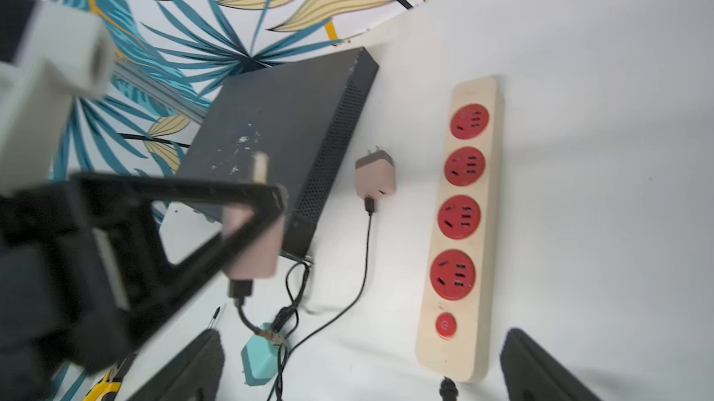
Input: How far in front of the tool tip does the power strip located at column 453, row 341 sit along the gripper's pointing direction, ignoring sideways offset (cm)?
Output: 8.5 cm
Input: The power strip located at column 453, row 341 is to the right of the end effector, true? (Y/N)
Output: Y
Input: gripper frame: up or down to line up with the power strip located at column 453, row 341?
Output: down
